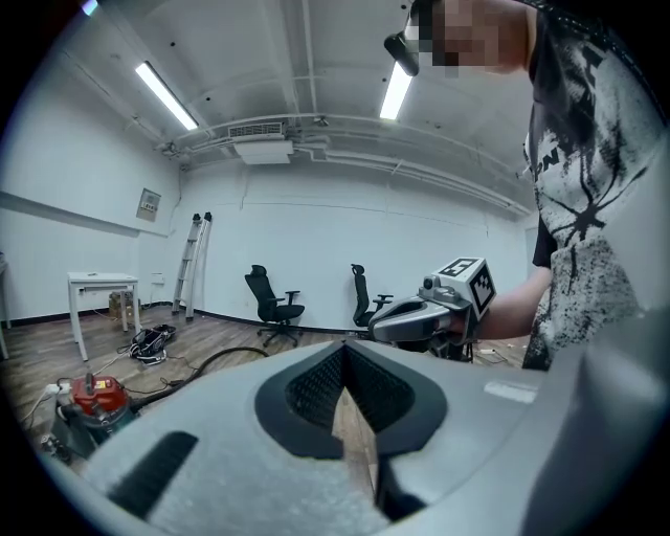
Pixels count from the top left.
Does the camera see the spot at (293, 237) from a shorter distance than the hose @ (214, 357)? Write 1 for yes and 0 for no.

0

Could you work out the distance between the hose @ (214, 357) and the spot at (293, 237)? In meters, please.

The distance is about 1.992 m.

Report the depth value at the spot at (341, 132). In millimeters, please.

Roughly 2036 mm.

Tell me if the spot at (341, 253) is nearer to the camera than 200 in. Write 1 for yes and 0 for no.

1

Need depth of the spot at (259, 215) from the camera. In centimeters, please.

Depth: 250.3 cm.

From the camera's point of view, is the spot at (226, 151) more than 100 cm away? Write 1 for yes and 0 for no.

1

